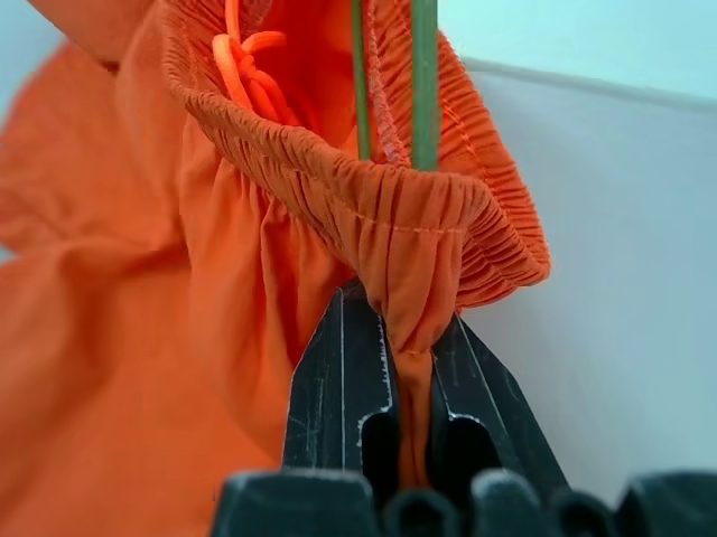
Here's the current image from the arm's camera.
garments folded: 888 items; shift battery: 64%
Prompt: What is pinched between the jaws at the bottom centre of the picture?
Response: Orange gathered fabric

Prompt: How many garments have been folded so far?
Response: 888 items

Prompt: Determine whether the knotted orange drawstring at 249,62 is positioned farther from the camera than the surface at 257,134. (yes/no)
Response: Yes

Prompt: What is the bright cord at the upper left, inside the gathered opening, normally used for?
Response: It is pulled and tied to tighten the opening.

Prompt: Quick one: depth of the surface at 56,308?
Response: About 17.6 cm

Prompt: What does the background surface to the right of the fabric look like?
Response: A plain, pale, smooth surface

